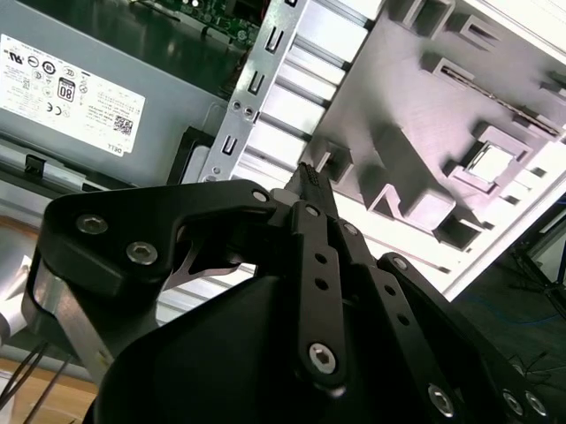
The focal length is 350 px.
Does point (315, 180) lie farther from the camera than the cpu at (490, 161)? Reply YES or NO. NO
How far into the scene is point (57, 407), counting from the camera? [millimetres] 895
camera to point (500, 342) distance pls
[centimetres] 178.5
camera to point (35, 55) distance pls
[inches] 7.3
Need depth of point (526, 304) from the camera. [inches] 64.2
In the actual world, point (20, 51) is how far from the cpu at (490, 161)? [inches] 15.5
